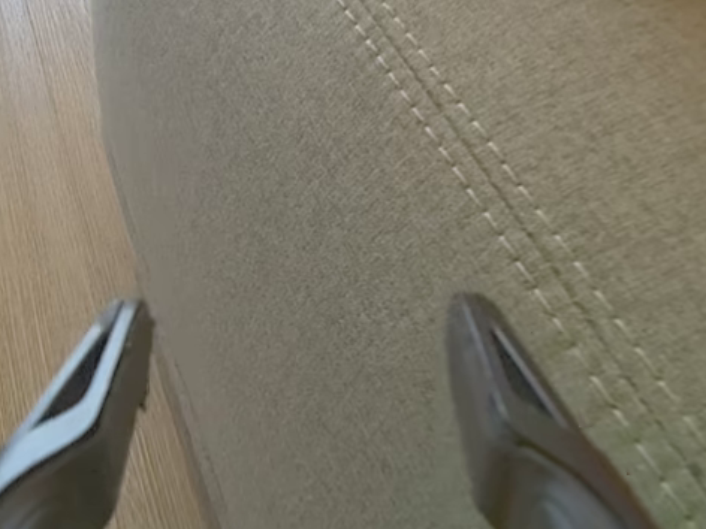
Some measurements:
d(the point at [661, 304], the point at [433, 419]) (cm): 4.9
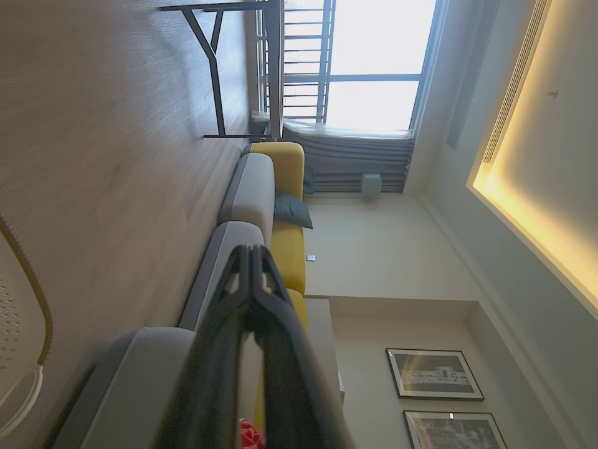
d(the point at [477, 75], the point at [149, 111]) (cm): 344.7
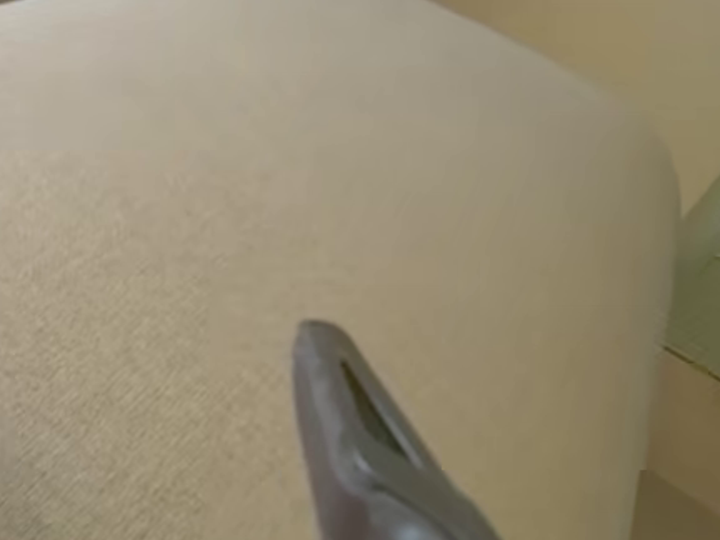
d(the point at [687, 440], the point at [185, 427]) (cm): 97.4
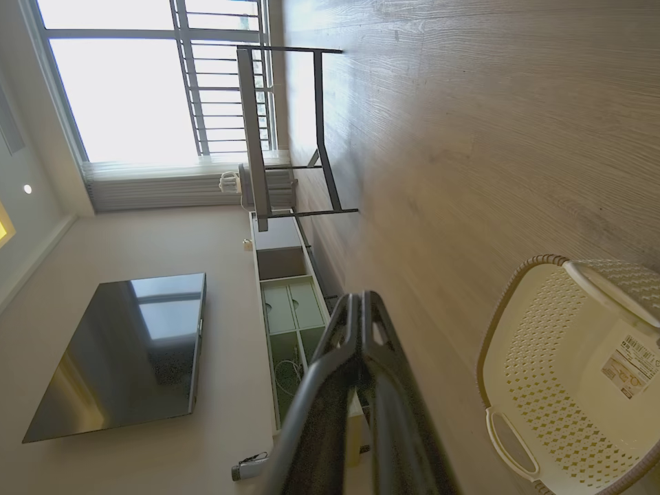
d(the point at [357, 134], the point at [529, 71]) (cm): 102.6
